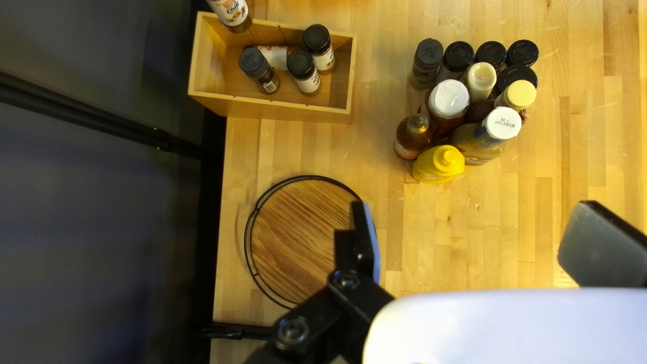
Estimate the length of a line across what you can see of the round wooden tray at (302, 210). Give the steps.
Physical size ≈ 24.1 cm
Edge pixels: (268, 296), (318, 175)
Apparent size = √((318 - 268)² + (296 - 175)²) = 131 px
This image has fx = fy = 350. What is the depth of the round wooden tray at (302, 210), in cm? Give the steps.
Depth = focal length × physical size / apparent size = 350 × 24.1 / 131 = 64.4 cm
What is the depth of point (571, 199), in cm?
61.2
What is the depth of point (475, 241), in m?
0.63
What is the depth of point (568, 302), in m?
0.08
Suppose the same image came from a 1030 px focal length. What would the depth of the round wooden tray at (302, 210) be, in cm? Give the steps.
Depth = focal length × physical size / apparent size = 1030 × 24.1 / 131 = 189.5 cm
